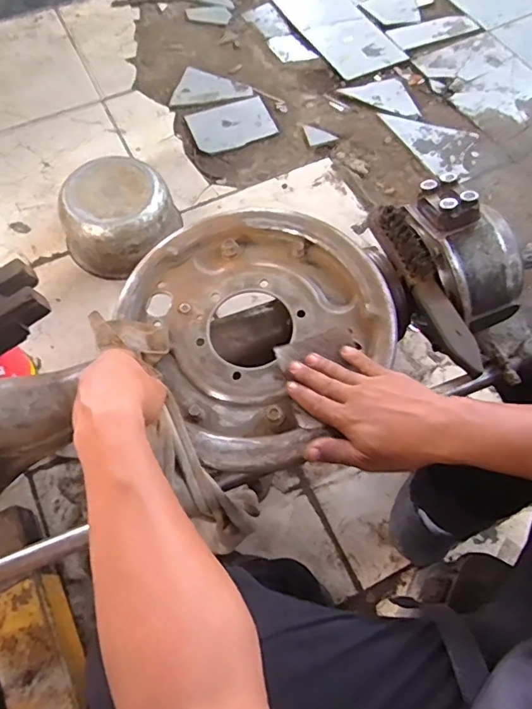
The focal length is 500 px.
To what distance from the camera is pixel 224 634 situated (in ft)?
0.990

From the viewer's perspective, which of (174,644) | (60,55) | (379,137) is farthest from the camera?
(60,55)

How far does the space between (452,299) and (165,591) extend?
43.3 cm

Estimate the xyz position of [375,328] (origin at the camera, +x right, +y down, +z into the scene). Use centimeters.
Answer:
(11.6, -2.7, 53.2)

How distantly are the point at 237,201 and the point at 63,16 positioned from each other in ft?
2.508

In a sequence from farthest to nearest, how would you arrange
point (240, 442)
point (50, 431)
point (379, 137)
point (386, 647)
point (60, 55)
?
1. point (60, 55)
2. point (379, 137)
3. point (50, 431)
4. point (240, 442)
5. point (386, 647)

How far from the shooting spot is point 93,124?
116.3cm

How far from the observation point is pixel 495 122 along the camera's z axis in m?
1.139

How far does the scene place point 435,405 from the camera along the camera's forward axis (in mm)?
413

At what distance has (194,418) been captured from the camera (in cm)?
51.4

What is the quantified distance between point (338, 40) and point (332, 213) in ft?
1.930

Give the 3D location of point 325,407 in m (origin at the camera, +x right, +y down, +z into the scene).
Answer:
(0.056, 0.050, 0.477)

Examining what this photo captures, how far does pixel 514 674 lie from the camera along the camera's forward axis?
359 mm

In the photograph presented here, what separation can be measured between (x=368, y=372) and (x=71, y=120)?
1.047 m

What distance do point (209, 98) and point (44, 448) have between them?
37.91 inches

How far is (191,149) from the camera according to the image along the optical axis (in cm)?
113.1

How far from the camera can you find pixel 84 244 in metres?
0.925

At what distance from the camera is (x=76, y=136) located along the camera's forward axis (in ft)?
3.763

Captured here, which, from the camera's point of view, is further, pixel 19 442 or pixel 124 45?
pixel 124 45

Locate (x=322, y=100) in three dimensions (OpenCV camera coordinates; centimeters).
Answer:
(13.6, -61.4, 121.0)

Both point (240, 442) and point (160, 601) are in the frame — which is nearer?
point (160, 601)

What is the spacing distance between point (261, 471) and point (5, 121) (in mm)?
1113
